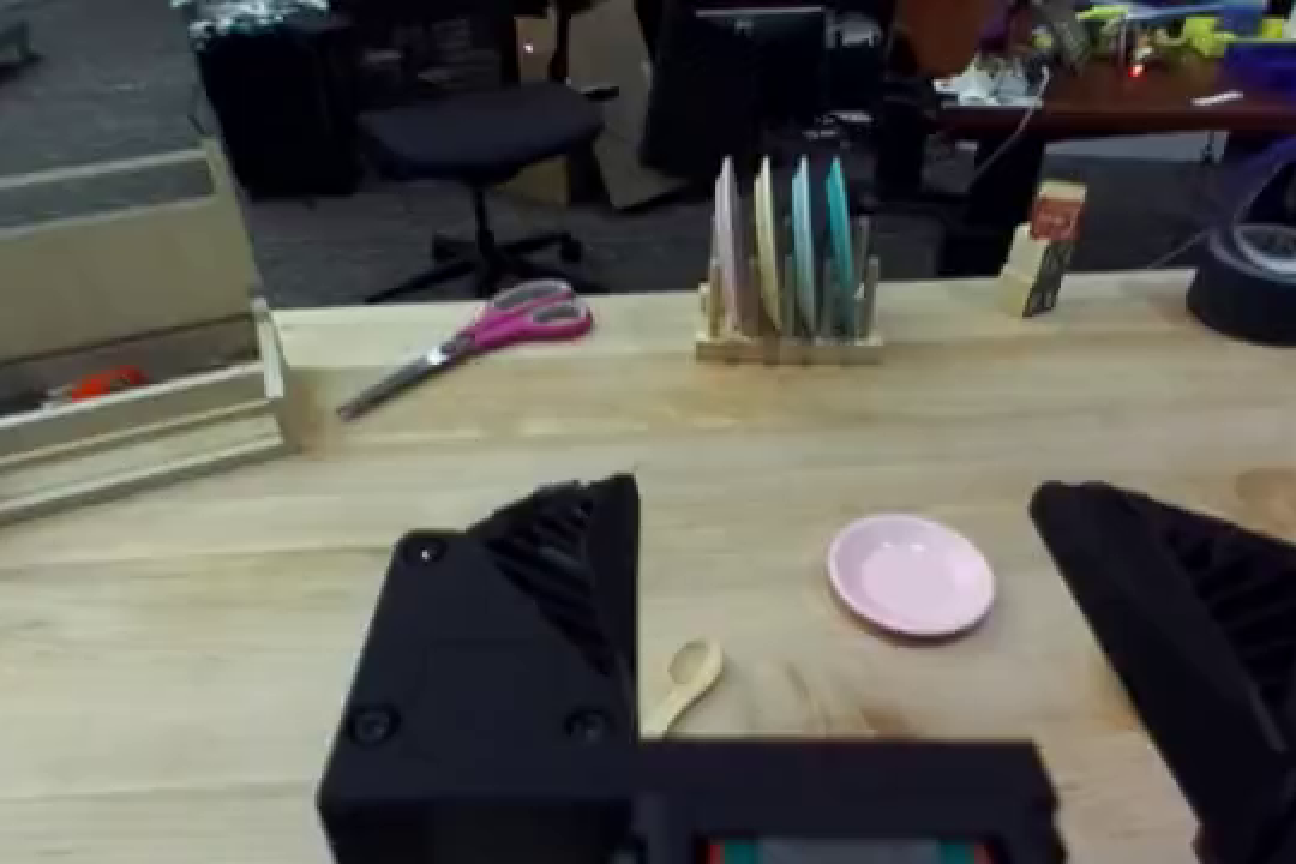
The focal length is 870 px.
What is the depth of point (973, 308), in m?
0.650
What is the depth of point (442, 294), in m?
2.441
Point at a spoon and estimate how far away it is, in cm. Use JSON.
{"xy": [699, 658], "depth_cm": 40.5}
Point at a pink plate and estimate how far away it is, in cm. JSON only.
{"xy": [913, 577], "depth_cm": 43.4}
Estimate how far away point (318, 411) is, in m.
0.566
